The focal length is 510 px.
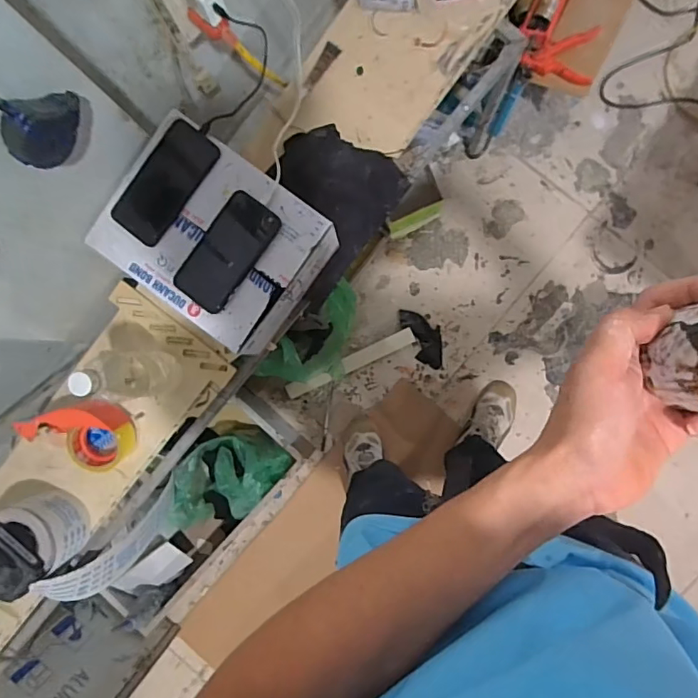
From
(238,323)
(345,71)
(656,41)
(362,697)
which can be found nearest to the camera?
(362,697)

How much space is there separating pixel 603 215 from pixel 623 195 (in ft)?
0.223

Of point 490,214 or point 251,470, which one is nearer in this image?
point 251,470

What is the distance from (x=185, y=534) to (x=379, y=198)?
1007mm

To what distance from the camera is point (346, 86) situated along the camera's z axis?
84.5cm

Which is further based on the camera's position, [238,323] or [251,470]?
[251,470]

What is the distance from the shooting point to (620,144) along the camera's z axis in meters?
1.344

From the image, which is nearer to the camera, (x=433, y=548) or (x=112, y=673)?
(x=433, y=548)

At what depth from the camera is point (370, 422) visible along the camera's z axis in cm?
135.6

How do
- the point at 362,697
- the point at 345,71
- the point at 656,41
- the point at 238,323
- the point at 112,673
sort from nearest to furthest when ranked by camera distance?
1. the point at 362,697
2. the point at 238,323
3. the point at 345,71
4. the point at 112,673
5. the point at 656,41

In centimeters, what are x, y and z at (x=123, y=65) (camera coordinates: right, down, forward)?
(-32.2, -40.0, 74.3)

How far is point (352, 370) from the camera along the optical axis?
138.1 centimetres

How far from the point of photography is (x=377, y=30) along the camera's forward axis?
84.9 cm

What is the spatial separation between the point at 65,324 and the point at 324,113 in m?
0.546

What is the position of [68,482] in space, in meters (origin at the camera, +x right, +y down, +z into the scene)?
(-0.519, 0.249, 0.918)

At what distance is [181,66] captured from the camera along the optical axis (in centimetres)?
85.5

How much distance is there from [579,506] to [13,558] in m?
0.834

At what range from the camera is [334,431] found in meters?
1.378

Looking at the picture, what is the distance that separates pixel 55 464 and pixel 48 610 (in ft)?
1.142

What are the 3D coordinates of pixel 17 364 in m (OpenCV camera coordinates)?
(-0.666, 0.033, 1.006)

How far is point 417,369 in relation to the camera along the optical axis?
1.360 meters

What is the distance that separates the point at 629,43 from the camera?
4.344ft

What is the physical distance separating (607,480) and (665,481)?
1240 mm
